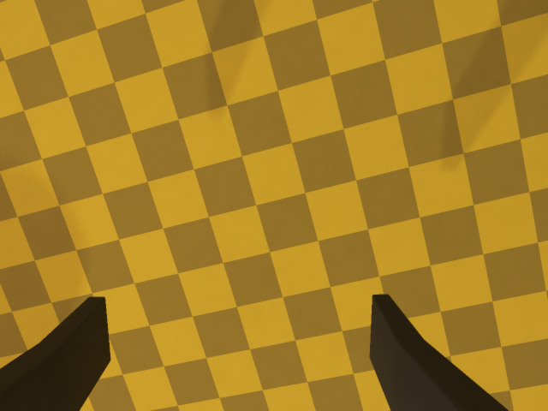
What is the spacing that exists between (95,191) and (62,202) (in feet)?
0.051

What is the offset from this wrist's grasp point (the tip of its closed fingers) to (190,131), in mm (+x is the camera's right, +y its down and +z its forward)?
(-21, -69, 28)

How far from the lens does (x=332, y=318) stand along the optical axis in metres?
0.191

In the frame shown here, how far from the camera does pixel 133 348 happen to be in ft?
0.671

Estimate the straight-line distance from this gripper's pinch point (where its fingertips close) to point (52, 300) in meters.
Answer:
0.100

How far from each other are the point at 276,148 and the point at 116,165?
65 mm

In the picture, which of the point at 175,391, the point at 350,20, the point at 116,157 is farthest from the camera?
the point at 175,391

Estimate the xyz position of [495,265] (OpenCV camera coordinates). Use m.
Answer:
(0.085, 0.023, 0.179)

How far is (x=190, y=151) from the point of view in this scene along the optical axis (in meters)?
0.182

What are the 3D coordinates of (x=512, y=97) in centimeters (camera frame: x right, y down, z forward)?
(8.5, -3.9, 16.5)

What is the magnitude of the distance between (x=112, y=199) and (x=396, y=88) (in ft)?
0.393

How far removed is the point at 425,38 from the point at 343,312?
0.358 feet

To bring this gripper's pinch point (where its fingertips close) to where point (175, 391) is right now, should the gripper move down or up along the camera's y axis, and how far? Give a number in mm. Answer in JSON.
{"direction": "down", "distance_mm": 43}

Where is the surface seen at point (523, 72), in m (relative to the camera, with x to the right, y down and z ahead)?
(0.088, -0.047, 0.162)

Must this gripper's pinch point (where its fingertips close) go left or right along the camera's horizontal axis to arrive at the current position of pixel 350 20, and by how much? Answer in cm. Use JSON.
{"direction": "right", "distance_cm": 3.8}

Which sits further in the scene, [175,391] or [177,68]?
[175,391]

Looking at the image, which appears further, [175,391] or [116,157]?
[175,391]

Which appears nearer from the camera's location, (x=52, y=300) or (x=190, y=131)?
(x=190, y=131)

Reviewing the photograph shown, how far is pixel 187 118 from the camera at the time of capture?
0.179m

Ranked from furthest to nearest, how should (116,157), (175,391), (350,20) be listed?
1. (175,391)
2. (116,157)
3. (350,20)

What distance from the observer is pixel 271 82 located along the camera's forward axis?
172mm

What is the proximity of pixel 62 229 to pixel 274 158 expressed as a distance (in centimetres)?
9.5

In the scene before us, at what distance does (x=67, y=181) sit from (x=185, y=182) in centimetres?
5.0

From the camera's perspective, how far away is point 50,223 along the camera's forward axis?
195 millimetres

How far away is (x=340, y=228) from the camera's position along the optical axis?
18.2cm

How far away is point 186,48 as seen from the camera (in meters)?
0.173

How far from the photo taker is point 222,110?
17.7 centimetres
